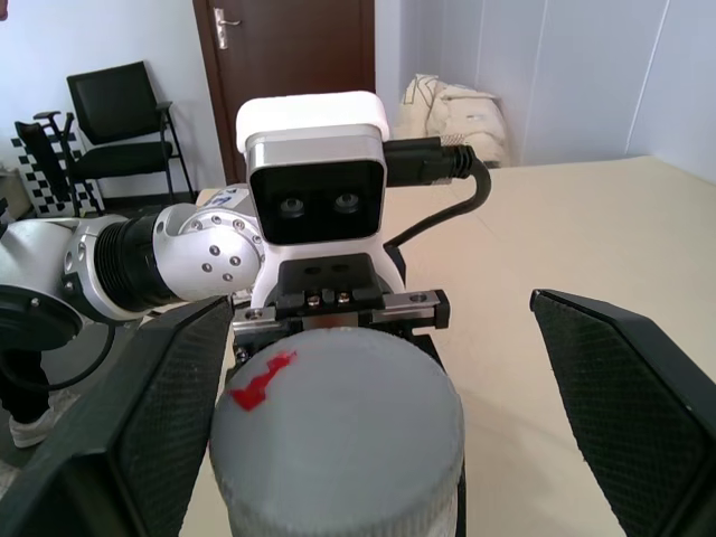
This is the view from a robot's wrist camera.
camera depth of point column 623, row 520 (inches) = 2.8
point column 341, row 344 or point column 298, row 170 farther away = point column 298, row 170
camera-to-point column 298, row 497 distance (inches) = 2.6
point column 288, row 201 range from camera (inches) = 5.6
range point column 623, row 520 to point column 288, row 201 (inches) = 4.5
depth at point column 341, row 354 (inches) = 3.6
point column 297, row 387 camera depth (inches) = 3.3
